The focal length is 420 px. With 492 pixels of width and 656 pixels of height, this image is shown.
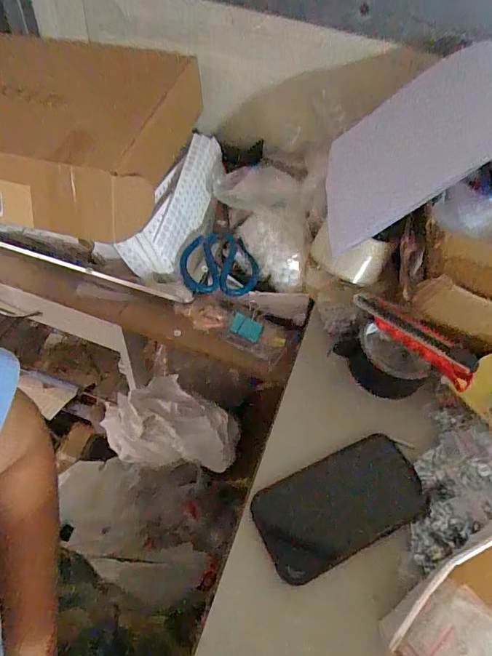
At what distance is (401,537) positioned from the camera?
1.242 ft

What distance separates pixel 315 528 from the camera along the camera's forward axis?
37.8cm

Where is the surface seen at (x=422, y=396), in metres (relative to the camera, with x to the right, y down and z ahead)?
(0.201, 0.077, 0.478)

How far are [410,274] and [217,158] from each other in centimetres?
38.2

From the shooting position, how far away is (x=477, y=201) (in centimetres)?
40.1

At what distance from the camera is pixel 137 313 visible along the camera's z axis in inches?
24.06

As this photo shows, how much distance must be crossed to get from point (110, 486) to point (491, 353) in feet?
2.068

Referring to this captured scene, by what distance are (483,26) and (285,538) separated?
2.063 feet

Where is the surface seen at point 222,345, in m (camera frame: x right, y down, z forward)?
(-0.034, 0.025, 0.597)

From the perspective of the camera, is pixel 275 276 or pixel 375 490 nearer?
pixel 375 490

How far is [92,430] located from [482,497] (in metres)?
0.823

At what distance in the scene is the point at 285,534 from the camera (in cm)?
37.2

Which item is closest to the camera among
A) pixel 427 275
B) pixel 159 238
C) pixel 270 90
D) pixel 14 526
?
pixel 14 526

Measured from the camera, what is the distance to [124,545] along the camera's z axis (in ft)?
2.256

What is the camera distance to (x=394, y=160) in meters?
0.570

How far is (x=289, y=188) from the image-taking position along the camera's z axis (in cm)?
63.8

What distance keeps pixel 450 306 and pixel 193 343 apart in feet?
1.103

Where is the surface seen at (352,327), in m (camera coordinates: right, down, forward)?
(0.129, 0.000, 0.508)

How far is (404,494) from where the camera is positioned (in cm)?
40.2

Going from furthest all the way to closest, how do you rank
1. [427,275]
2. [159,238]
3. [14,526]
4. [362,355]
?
[159,238] → [362,355] → [427,275] → [14,526]

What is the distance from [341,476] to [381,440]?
5.9 centimetres

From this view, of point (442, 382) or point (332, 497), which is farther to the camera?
point (442, 382)

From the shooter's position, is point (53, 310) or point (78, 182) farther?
point (53, 310)
